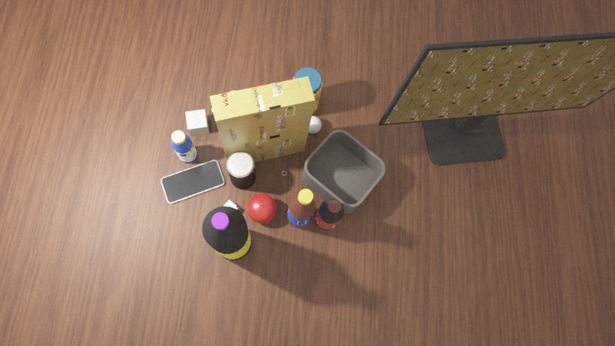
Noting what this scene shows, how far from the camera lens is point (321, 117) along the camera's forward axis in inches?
47.29

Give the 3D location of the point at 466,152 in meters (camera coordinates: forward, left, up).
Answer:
(1.196, -0.440, 0.058)

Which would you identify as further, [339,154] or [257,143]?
[339,154]

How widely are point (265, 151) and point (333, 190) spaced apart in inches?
8.19

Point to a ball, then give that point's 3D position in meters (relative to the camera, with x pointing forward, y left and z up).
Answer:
[314,125], at (1.144, -0.019, 0.126)

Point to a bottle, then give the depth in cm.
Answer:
(329,214), 98.9 cm

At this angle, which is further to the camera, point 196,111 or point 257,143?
point 196,111

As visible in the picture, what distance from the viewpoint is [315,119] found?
1.147 meters

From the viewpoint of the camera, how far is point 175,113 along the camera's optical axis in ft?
3.835

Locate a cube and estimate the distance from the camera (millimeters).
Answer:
[197, 122], 1114 millimeters

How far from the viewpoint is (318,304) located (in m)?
1.057

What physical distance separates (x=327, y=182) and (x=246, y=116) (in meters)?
0.363

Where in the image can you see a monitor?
[497, 88]

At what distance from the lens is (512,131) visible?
4.058 ft

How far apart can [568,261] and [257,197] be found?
834 millimetres

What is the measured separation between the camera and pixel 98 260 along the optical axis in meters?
1.045

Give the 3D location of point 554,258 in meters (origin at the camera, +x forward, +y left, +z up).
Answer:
(1.140, -0.653, -0.226)

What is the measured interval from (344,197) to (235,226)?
0.389 metres

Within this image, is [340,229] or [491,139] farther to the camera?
[491,139]

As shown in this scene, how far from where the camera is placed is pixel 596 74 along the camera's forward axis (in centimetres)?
93.1

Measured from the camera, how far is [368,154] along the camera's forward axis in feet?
3.628
